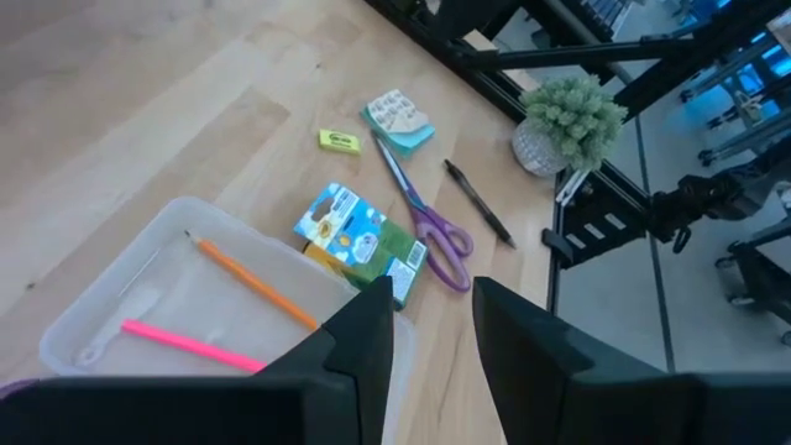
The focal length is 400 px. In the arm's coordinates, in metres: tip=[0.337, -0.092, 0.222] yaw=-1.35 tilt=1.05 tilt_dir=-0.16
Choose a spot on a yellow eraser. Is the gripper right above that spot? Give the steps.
Yellow eraser: at (336, 141)
Where the gripper would land: (234, 410)
Error right in the image ≈ 0.044 m
Error up in the image ≈ 0.264 m
Image right, in the arm's axes = (cos(yaw), sin(yaw)) = (cos(-1.35), sin(-1.35)) = (0.219, -0.976)
Image up, in the arm's axes = (-sin(yaw), cos(yaw)) = (0.976, 0.219)
Move = error right × image right + error up × image up = 0.044 × (0.219, -0.976) + 0.264 × (0.976, 0.219) = (0.267, 0.015) m
Target = tip + move = (0.337, -0.092) + (0.267, 0.015) = (0.604, -0.077) m
Distance to move = √(0.267² + 0.015²) = 0.267 m
Lined up (within 0.02 m)? 0.267 ≥ 0.02, so no
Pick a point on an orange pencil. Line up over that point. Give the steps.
Orange pencil: at (207, 247)
Where the gripper would land: (234, 410)
Error right in the image ≈ -0.046 m
Error up in the image ≈ 0.109 m
Image right, in the arm's axes = (cos(yaw), sin(yaw)) = (cos(-1.35), sin(-1.35)) = (0.219, -0.976)
Image up, in the arm's axes = (-sin(yaw), cos(yaw)) = (0.976, 0.219)
Move = error right × image right + error up × image up = -0.046 × (0.219, -0.976) + 0.109 × (0.976, 0.219) = (0.096, 0.069) m
Target = tip + move = (0.337, -0.092) + (0.096, 0.069) = (0.433, -0.023) m
Distance to move = √(0.096² + 0.069²) = 0.118 m
Lined up already (within 0.02 m)? 0.118 ≥ 0.02, so no
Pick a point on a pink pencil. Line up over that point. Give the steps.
Pink pencil: at (132, 326)
Where the gripper would land: (234, 410)
Error right in the image ≈ -0.075 m
Error up in the image ≈ 0.041 m
Image right, in the arm's axes = (cos(yaw), sin(yaw)) = (cos(-1.35), sin(-1.35)) = (0.219, -0.976)
Image up, in the arm's axes = (-sin(yaw), cos(yaw)) = (0.976, 0.219)
Move = error right × image right + error up × image up = -0.075 × (0.219, -0.976) + 0.041 × (0.976, 0.219) = (0.024, 0.082) m
Target = tip + move = (0.337, -0.092) + (0.024, 0.082) = (0.361, -0.010) m
Distance to move = √(0.024² + 0.082²) = 0.085 m
Lined up already (within 0.02 m)? 0.085 ≥ 0.02, so no
